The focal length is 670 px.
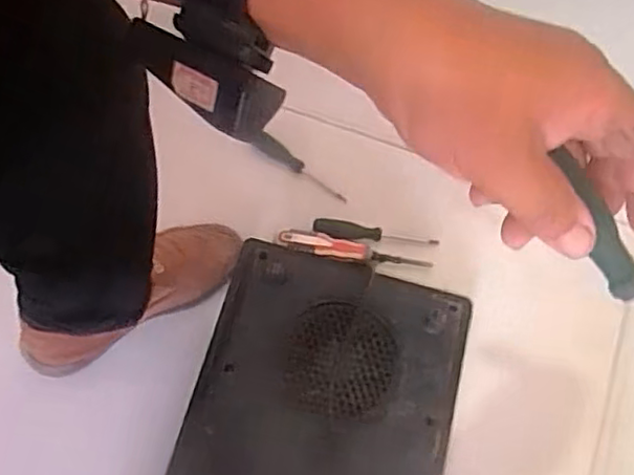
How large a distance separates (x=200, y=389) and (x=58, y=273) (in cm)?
20.8

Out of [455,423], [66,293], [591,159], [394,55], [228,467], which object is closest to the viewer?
[394,55]

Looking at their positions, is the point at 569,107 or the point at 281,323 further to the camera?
the point at 281,323

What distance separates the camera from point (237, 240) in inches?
32.20

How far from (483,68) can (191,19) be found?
0.13 metres

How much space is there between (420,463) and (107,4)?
0.51m

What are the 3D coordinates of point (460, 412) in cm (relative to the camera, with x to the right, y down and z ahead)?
(16.3, 19.8, 74.6)

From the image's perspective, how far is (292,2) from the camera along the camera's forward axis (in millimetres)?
262

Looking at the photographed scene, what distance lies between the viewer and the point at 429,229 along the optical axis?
3.004 feet

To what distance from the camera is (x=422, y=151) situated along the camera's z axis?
0.27m

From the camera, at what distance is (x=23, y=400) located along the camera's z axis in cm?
75.5

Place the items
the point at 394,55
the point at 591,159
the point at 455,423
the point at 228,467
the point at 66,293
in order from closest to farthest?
the point at 394,55, the point at 591,159, the point at 66,293, the point at 228,467, the point at 455,423

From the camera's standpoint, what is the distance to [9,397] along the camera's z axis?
0.76m

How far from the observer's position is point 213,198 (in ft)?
2.77

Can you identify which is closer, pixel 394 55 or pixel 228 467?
pixel 394 55

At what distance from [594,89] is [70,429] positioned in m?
0.67

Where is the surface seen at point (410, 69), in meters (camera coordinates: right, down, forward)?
(0.035, -0.063, 0.248)

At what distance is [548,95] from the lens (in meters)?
0.25

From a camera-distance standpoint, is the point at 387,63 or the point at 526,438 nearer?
the point at 387,63

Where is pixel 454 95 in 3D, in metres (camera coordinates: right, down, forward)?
(0.052, -0.053, 0.248)

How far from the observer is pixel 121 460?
733mm

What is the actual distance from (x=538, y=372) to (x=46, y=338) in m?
0.53

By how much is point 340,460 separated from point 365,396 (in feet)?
0.23
